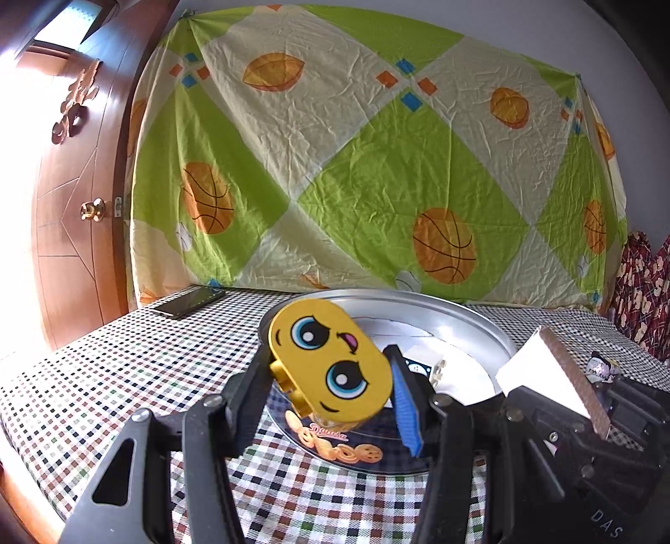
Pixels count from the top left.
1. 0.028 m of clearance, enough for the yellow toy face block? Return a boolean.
False
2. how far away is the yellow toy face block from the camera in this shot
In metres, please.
That's 0.10 m.
